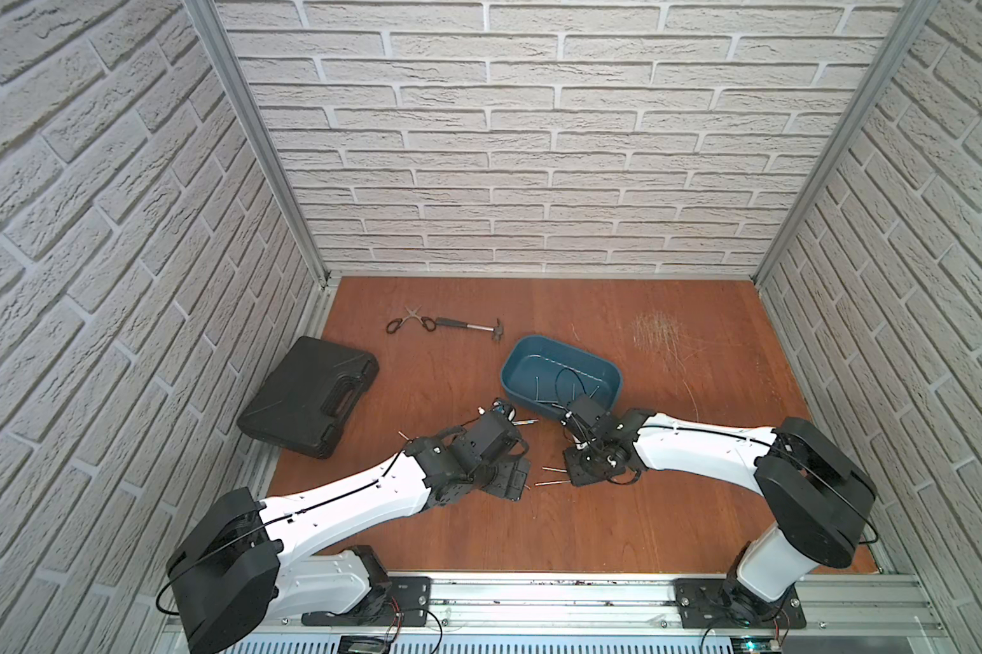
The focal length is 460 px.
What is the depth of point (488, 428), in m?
0.634
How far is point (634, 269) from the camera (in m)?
1.265
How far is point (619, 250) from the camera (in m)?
1.212
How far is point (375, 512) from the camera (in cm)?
51.2
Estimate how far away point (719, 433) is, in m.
0.550
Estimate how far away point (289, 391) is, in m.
0.945
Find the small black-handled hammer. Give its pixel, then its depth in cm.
(497, 331), 110.0 cm
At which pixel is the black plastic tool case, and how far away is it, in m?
(302, 408), 0.915 m
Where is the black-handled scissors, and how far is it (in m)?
(393, 325), 1.122 m
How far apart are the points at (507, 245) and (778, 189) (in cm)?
65.0
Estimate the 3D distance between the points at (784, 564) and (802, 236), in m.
0.824
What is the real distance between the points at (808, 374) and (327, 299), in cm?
119.4
